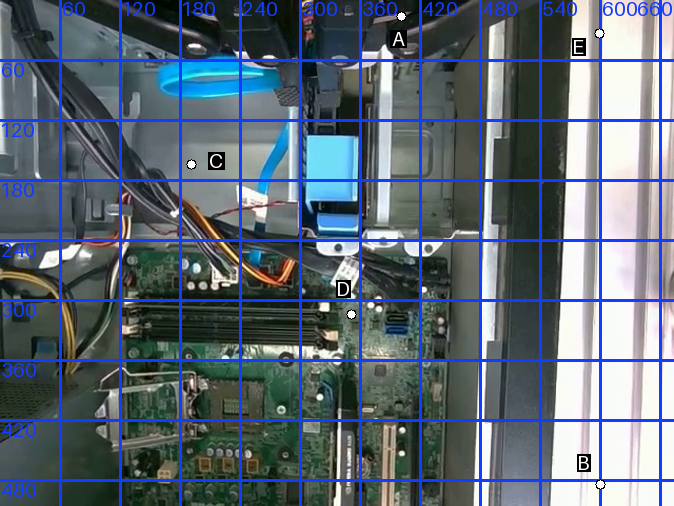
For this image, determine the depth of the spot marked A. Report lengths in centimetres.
10.2
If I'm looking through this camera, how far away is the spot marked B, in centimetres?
33.4
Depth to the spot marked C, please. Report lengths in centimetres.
32.9
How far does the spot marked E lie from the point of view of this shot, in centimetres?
31.3
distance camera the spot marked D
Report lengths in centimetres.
31.2
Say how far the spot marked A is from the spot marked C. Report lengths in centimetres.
26.3
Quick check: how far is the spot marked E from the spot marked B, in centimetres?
35.5
